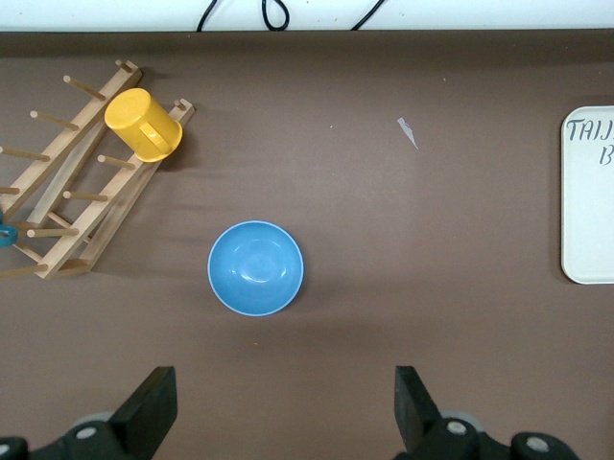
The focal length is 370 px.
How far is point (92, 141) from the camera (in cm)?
54.9
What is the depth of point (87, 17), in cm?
54.5
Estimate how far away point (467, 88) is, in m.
0.56
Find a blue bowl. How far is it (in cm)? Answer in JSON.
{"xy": [255, 267], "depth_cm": 55.5}
